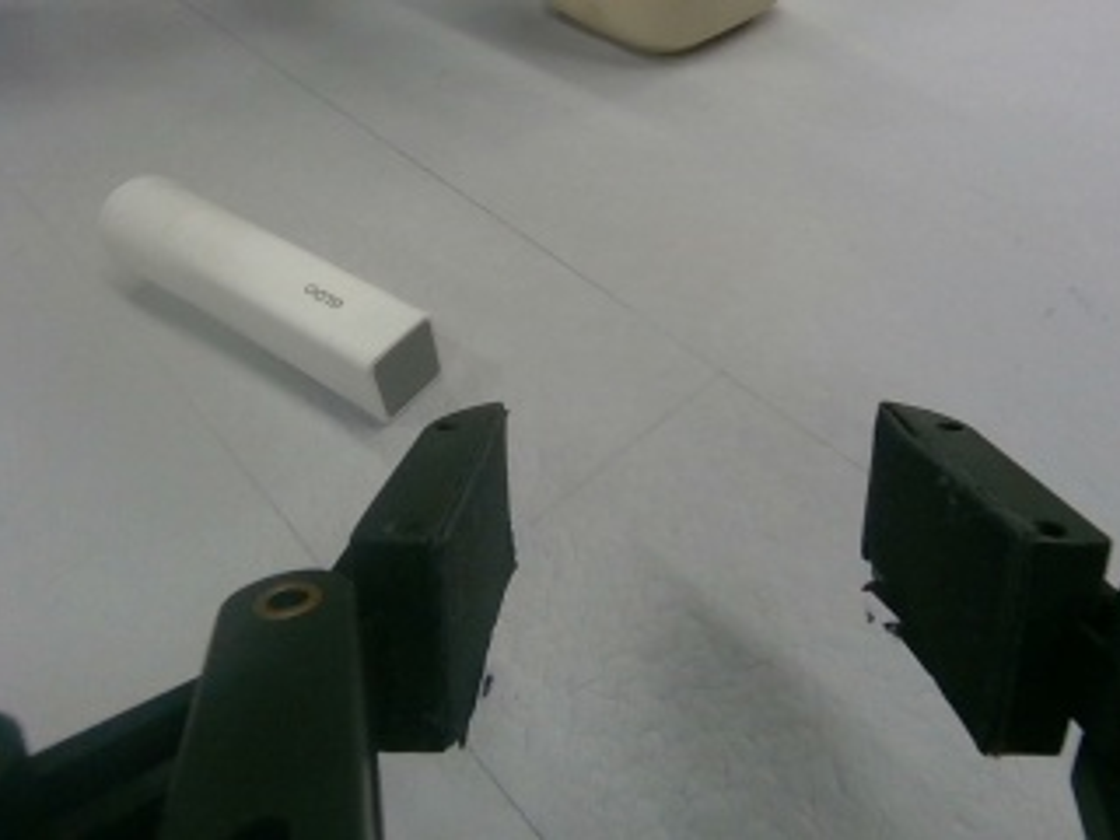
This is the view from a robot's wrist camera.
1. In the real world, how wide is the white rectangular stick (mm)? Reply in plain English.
I'd say 23 mm.
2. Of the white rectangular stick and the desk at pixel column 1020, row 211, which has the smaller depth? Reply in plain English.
The white rectangular stick is nearer.
